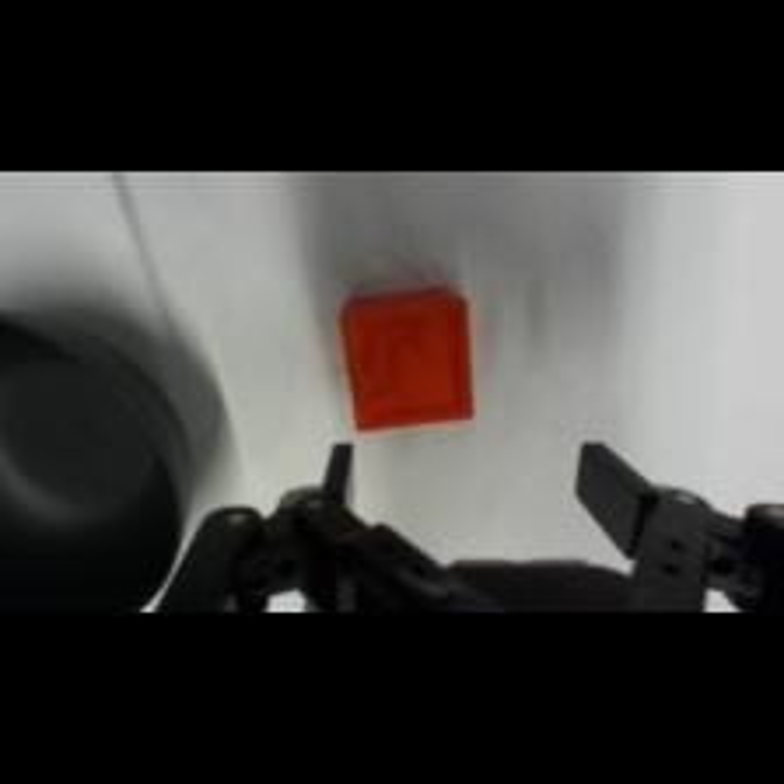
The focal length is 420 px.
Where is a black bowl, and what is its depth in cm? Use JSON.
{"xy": [96, 460], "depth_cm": 24.9}
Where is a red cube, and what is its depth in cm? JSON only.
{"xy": [407, 358], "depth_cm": 18.2}
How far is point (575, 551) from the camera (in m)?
0.274
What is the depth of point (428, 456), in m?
0.252
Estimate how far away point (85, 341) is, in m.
0.192
